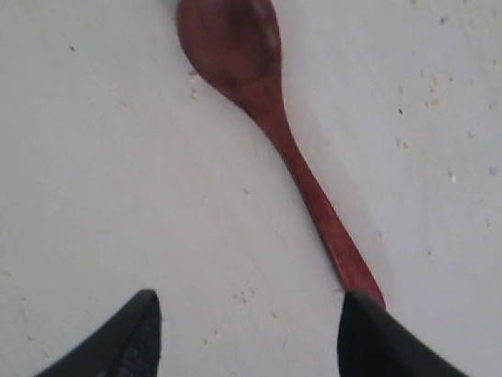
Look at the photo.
Could you tell me the side and height adjustment to line the gripper up with the slim reddish-brown wooden spoon near (229, 37) (cm)? Round it.
Answer: left by 1cm; up by 7cm
What is the projected distance from the fingertips to the slim reddish-brown wooden spoon near (229, 37) along the approach direction (cm)? Round it.
Answer: around 11cm
